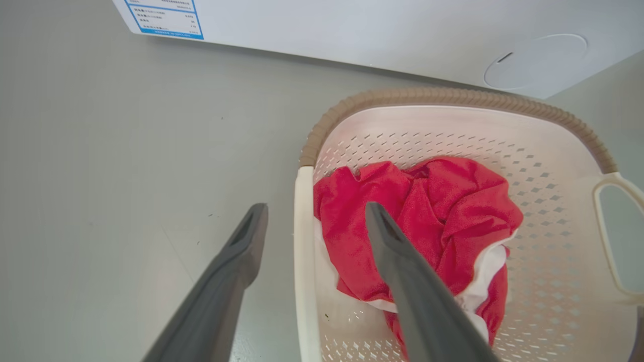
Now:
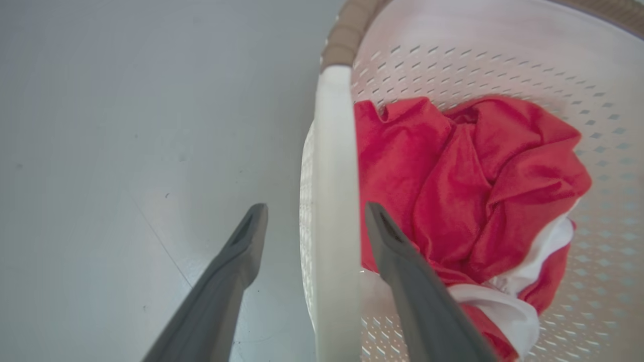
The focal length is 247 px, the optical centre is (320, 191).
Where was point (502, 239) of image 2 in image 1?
[451, 263]
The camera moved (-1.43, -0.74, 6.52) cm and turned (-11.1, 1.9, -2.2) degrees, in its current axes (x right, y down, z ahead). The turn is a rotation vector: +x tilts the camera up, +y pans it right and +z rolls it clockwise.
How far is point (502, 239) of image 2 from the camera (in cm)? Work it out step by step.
Same point in image 1: (451, 263)
Lens distortion: small
With the camera's turn undone = (451, 263) rotated by (11.1, -1.9, 2.2) degrees = (434, 217)
Shift in x = 434 - 502 = -68 px
Pixels from centre = 434 - 320 = 114 px
Depth = (focal length * move right - pixels from centre * move ahead) / shift = (247 * (-1.43) - 114 * 6.52) / (-68) = (-353.21 - 743.28) / (-68) = -1096.49 / (-68) = 16.1 cm
